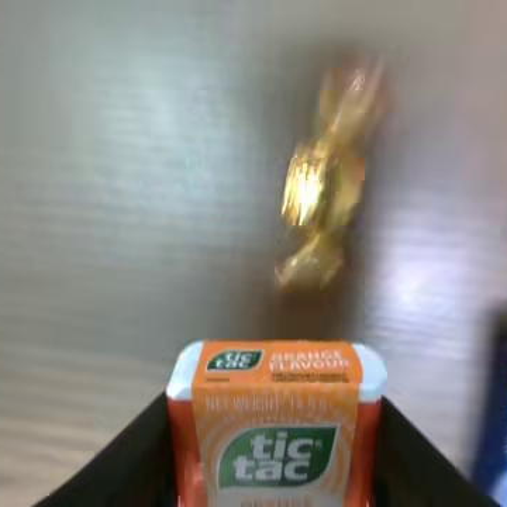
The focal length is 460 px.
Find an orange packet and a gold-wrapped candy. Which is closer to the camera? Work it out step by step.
Orange packet: at (272, 400), depth ≈ 7.3 cm
Gold-wrapped candy: at (326, 173), depth ≈ 11.8 cm
Depths: 7.3 < 11.8
Closer: orange packet
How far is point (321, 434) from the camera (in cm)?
7.5
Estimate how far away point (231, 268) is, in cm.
12.5
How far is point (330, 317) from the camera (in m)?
0.128
